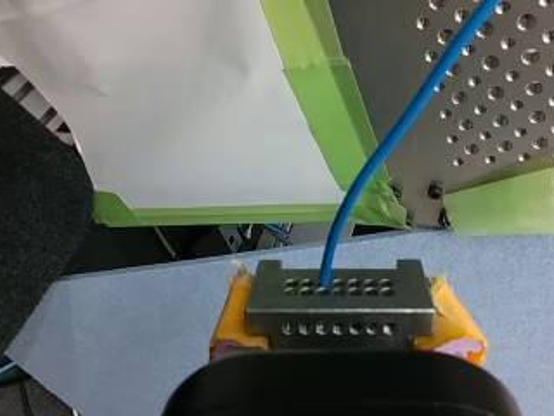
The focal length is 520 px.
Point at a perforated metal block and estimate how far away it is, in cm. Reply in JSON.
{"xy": [366, 312], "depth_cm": 11.1}
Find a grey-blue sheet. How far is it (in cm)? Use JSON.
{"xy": [111, 342], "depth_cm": 57.1}
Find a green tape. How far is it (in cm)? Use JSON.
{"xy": [511, 205], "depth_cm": 34.5}
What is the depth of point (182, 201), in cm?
48.5
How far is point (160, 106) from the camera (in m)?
0.39
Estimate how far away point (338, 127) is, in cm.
34.8
